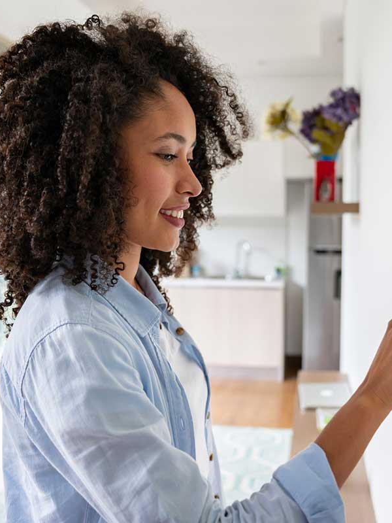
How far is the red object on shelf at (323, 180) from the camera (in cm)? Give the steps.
Edge pixels: (324, 159), (324, 202)
Physical span ≈ 18.1 cm
Span in the image = 202 - 159 = 43 px
Focal length ≈ 640 px
Depth = focal length × physical span / span in the image = 640 × 18.1 / 43 = 269.4 cm
